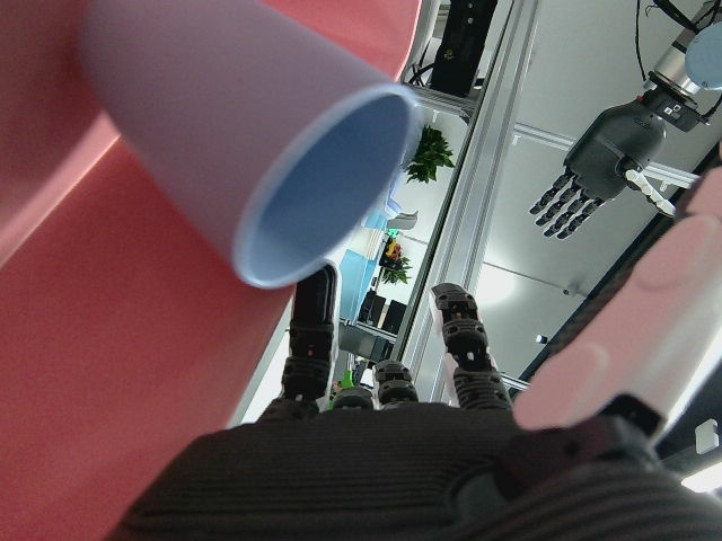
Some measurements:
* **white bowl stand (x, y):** not in the image
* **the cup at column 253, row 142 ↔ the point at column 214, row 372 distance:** 9 cm
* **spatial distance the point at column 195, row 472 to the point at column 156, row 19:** 9 cm
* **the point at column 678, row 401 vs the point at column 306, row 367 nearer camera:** the point at column 678, row 401
